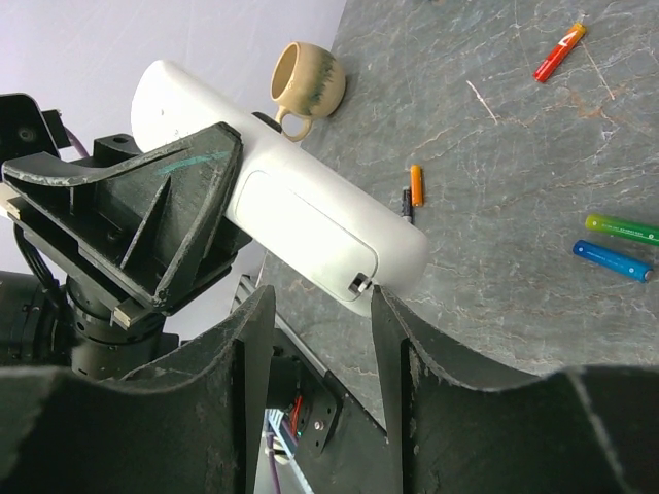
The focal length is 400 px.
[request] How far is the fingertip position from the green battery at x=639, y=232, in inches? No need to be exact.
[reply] Approx. 8 in.
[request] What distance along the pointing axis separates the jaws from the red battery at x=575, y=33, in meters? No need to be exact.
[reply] Approx. 0.22 m.
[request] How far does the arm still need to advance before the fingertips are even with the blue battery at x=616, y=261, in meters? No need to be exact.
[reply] Approx. 0.06 m.
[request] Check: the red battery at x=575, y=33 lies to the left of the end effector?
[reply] No.
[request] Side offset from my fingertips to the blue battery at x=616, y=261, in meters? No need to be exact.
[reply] Right by 0.17 m.
